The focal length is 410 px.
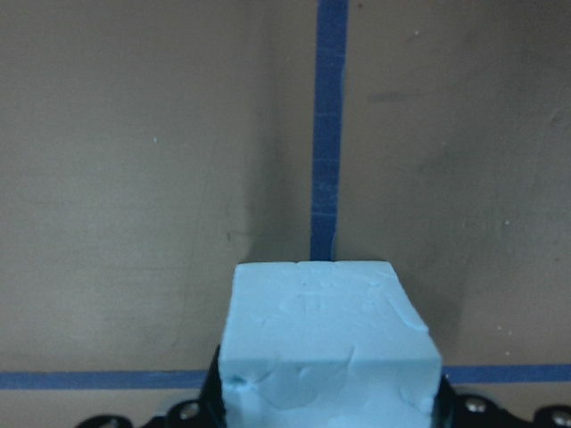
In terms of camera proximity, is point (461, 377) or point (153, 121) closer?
point (153, 121)

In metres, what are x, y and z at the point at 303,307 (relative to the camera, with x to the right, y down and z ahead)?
(0.005, 0.030, 0.133)

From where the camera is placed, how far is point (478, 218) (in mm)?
160

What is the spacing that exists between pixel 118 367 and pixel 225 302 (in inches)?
2.25

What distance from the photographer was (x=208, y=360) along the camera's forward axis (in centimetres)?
17.8

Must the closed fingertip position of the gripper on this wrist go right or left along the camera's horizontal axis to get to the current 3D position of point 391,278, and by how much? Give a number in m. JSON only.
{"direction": "right", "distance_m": 0.026}

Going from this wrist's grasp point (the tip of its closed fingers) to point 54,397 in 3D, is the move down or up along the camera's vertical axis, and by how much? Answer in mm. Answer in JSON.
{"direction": "down", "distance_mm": 24}

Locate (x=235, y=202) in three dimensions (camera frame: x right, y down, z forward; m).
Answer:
(-0.019, -0.004, 0.155)

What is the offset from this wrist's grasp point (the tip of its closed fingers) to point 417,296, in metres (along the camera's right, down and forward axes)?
(0.042, -0.024, 0.010)

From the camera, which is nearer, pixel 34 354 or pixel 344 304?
pixel 344 304

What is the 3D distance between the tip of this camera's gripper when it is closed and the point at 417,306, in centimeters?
4.8

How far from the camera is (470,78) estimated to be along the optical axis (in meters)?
0.142

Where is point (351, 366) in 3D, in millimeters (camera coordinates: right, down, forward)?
(17, 41, 111)

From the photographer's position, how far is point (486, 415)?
0.334ft

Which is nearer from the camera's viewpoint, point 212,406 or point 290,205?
point 212,406

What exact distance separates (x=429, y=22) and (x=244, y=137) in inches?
2.85

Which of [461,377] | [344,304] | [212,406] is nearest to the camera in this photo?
[212,406]

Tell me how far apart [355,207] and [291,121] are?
0.132 feet

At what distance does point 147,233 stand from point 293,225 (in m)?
0.055

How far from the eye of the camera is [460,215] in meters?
0.159

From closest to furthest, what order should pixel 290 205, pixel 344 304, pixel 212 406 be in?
pixel 212 406
pixel 344 304
pixel 290 205

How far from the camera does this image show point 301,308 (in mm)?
132

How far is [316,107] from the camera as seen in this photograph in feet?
0.473

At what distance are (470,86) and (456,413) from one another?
104 millimetres

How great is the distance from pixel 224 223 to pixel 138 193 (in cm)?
3.3

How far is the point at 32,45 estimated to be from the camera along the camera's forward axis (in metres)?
0.135

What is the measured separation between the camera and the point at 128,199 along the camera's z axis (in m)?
0.153
